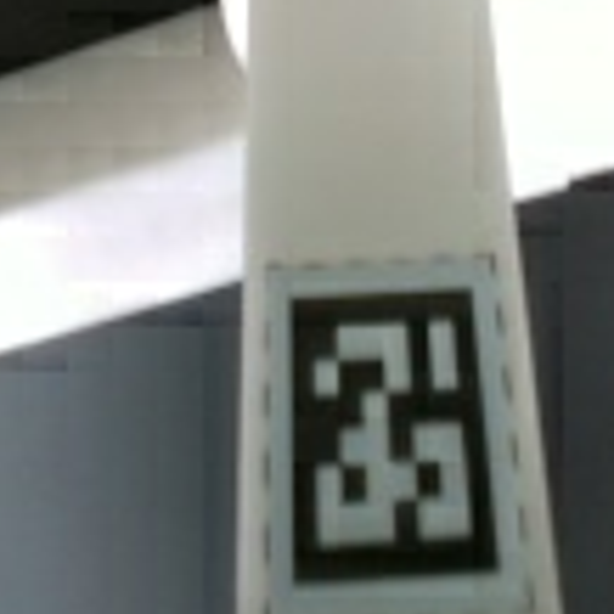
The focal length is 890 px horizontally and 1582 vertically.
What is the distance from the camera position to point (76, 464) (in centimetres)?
26.1

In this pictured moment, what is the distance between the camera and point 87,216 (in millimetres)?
186

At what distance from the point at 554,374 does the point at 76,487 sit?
13.9cm

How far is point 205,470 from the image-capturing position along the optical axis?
259 millimetres

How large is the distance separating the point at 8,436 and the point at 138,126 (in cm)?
9.5

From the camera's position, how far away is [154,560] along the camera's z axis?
0.908ft

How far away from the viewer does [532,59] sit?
0.557ft

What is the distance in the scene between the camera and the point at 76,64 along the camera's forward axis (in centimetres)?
20.4

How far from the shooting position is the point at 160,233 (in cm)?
18.7

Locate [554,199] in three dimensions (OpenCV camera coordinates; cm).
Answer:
(6.1, -1.5, 21.7)

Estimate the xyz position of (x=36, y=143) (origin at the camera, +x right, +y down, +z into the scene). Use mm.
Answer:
(-58, -19, 196)

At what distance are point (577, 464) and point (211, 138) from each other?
0.425ft

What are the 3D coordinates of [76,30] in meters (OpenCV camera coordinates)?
(-0.051, -0.035, 0.205)

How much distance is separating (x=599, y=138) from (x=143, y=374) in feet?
0.419

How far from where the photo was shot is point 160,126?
0.612ft

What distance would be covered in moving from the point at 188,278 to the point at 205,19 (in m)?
0.033

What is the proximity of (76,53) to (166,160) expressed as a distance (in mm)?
38

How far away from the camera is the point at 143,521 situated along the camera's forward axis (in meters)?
0.269
